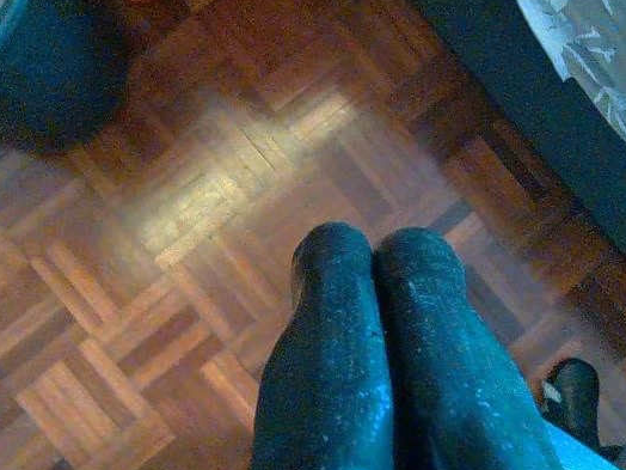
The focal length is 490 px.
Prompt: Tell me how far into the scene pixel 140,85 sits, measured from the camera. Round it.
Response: 68 cm.

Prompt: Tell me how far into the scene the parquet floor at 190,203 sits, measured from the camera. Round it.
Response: 67 cm.

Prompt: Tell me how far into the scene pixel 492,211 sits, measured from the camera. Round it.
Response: 66 cm.

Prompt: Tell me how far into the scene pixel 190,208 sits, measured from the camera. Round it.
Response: 67 cm.

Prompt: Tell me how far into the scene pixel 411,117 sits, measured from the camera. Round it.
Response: 67 cm.

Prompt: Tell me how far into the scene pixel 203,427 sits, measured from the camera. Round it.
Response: 66 cm.

